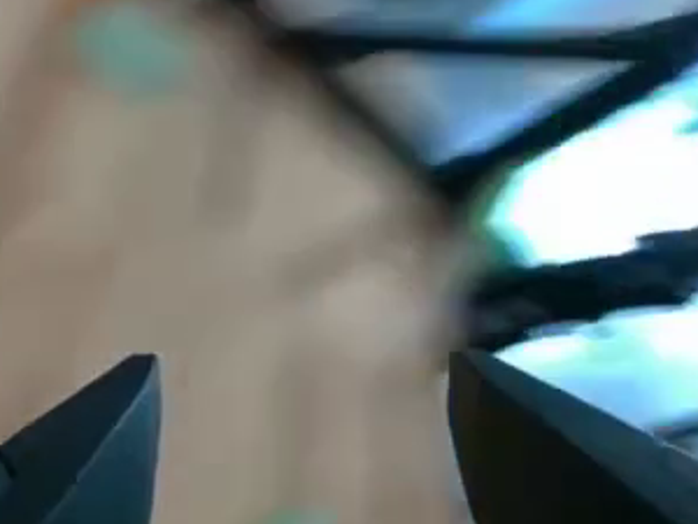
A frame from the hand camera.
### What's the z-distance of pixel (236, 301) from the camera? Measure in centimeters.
45 centimeters

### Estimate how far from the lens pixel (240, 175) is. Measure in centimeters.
52 centimeters

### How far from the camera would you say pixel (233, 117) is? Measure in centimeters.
55 centimeters

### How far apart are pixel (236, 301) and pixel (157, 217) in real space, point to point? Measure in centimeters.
7 centimeters

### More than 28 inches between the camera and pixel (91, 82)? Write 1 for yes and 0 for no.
0

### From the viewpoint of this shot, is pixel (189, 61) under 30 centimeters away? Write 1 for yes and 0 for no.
0

